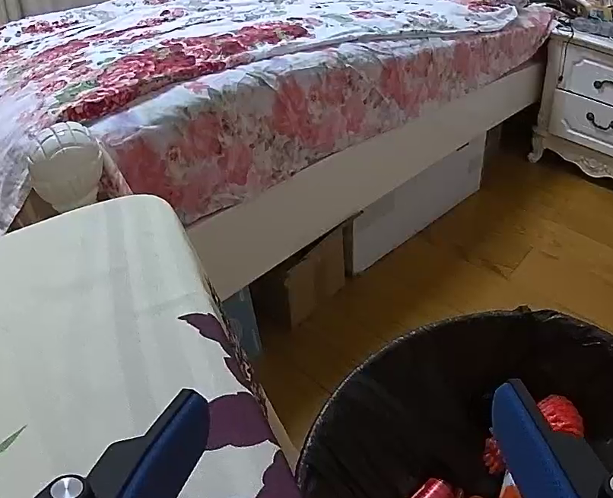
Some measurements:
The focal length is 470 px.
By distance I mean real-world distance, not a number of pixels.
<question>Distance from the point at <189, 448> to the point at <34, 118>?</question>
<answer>59.0 cm.</answer>
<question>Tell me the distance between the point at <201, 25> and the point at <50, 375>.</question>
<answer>87.9 cm.</answer>
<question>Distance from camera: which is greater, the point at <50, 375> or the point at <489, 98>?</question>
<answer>The point at <489, 98>.</answer>
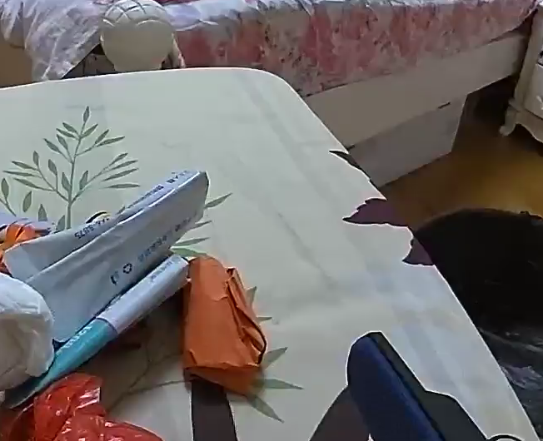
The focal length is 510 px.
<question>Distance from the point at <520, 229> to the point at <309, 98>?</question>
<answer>56.9 cm.</answer>
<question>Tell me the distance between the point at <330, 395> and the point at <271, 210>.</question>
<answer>12.5 cm.</answer>
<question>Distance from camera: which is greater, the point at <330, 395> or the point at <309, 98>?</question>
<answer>The point at <309, 98>.</answer>
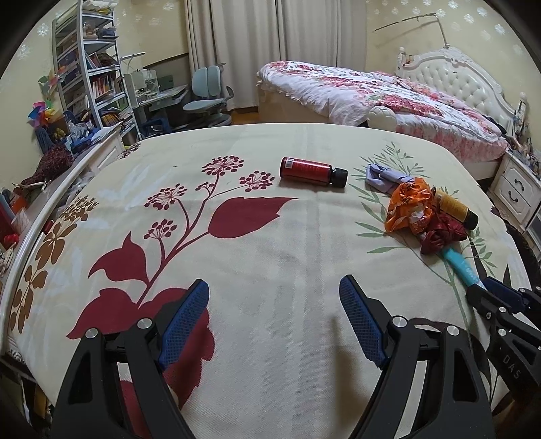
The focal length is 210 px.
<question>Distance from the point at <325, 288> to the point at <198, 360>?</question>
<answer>9.7 cm.</answer>
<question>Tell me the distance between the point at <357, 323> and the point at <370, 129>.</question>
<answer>38.4 cm.</answer>
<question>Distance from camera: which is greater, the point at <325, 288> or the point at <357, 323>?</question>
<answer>The point at <325, 288>.</answer>
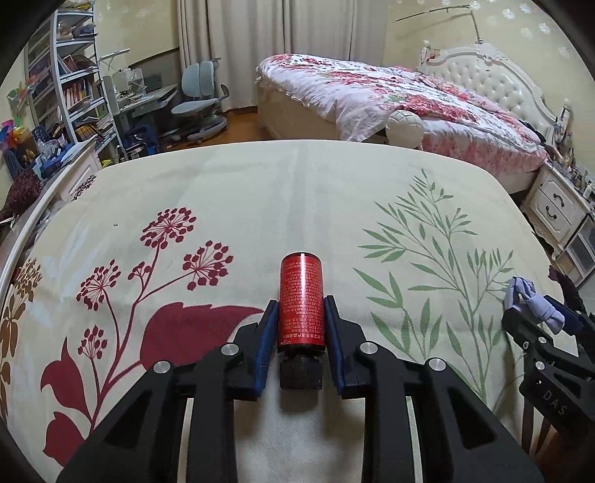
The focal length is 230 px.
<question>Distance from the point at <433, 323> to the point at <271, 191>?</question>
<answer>17.4 cm.</answer>
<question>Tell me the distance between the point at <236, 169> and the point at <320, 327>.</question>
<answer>20.5 cm.</answer>
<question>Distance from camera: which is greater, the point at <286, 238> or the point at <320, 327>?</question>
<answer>The point at <286, 238>.</answer>
